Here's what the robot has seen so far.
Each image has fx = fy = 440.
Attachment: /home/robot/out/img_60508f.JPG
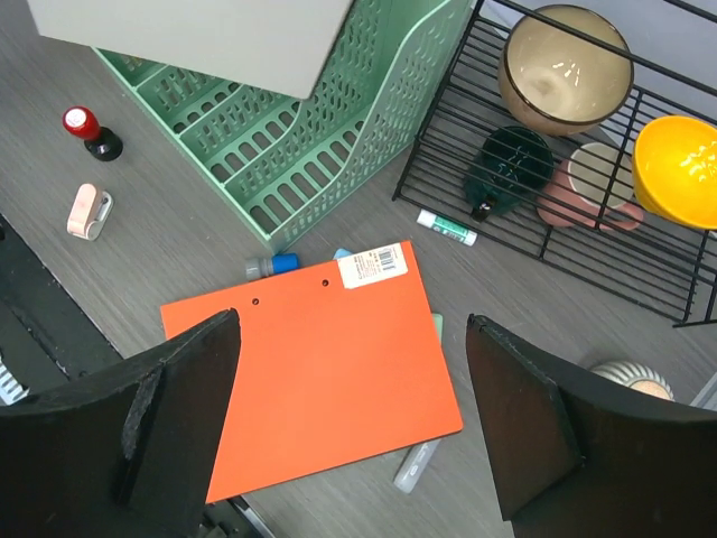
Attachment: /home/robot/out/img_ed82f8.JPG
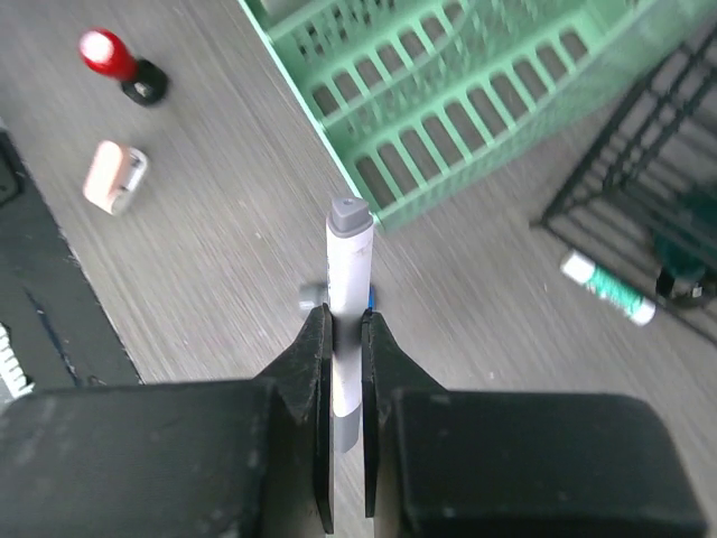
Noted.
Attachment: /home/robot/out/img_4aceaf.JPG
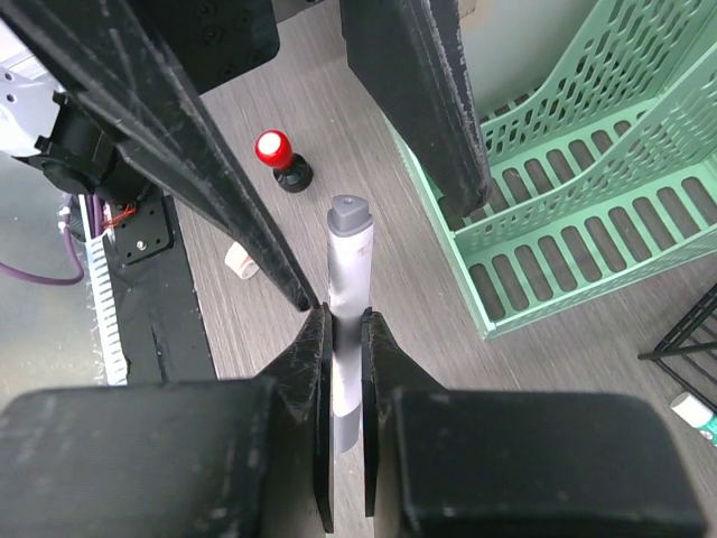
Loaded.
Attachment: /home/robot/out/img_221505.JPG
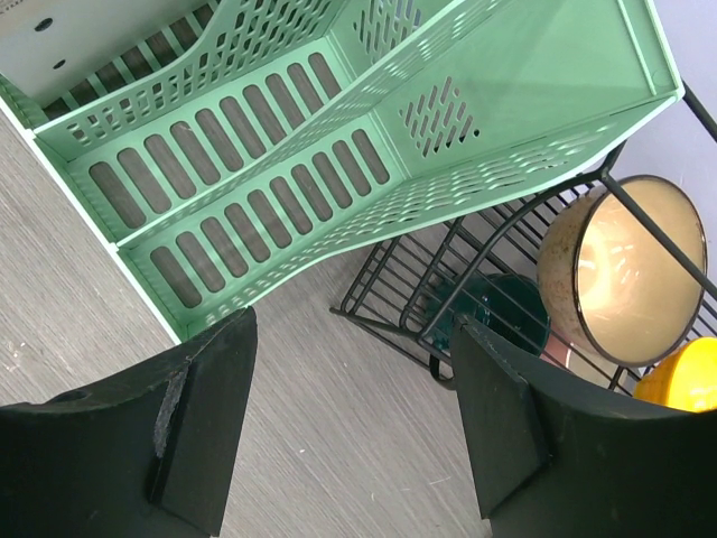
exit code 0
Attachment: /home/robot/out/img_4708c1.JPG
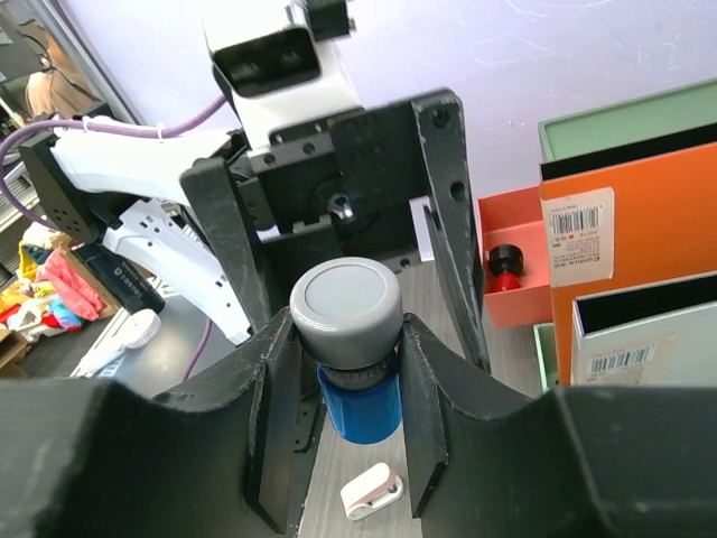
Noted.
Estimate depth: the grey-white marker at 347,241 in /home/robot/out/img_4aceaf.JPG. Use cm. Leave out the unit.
11.8
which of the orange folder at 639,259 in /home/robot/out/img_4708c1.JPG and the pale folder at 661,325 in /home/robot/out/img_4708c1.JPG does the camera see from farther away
orange folder
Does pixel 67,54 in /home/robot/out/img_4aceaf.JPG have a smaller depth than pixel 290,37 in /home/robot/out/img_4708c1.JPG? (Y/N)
Y
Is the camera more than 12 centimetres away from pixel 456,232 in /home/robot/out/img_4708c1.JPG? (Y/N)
Y
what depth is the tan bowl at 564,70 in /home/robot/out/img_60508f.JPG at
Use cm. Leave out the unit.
46.2
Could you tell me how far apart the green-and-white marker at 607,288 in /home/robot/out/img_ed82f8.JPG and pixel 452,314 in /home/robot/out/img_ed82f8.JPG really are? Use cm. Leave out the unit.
13.0
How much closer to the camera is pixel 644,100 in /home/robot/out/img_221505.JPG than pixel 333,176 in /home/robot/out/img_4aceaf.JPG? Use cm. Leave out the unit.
28.4
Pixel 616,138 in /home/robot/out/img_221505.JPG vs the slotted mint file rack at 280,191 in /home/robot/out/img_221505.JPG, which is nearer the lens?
pixel 616,138 in /home/robot/out/img_221505.JPG
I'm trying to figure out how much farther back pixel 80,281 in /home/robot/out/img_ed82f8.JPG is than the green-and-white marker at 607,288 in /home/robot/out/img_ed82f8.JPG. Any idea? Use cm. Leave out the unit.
6.9
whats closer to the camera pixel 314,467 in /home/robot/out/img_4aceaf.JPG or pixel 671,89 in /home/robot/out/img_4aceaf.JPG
pixel 314,467 in /home/robot/out/img_4aceaf.JPG
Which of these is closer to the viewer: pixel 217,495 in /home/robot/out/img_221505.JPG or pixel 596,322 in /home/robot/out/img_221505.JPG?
pixel 217,495 in /home/robot/out/img_221505.JPG
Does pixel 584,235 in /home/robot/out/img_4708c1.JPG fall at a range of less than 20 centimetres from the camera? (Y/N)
N
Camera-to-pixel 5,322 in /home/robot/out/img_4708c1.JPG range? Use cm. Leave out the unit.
252.5
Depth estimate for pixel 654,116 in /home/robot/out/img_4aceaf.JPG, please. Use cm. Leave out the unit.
27.7
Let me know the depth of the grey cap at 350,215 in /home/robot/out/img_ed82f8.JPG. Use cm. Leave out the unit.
12.3
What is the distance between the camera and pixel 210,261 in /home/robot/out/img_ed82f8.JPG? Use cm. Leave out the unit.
41.9
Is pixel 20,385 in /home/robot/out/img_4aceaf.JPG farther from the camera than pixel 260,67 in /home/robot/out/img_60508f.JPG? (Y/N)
Y
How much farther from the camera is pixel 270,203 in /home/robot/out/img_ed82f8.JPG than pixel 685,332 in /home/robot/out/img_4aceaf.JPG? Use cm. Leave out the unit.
7.6
